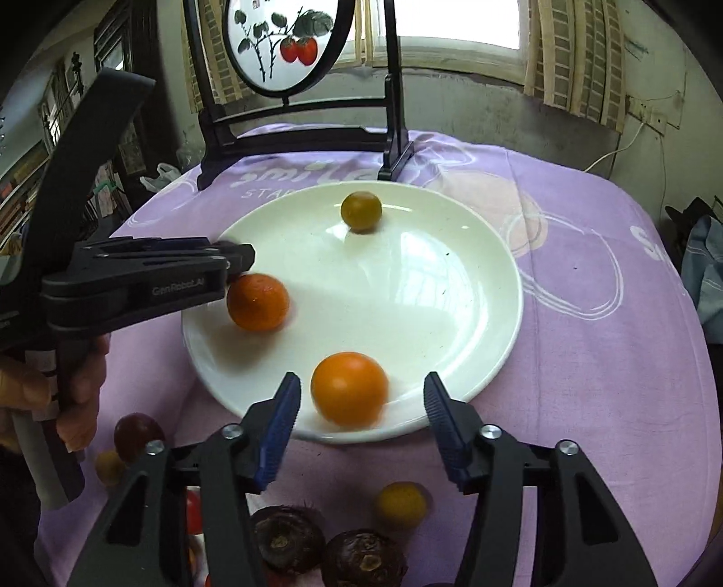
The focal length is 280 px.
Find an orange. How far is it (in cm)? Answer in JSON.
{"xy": [350, 386], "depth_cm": 12.7}
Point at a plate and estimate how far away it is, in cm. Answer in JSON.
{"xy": [423, 294], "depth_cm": 20.8}
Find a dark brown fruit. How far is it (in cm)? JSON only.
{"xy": [289, 541], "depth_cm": 9.7}
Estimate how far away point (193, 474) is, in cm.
6.1
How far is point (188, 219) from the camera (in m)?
0.326
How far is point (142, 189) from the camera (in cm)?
115.9
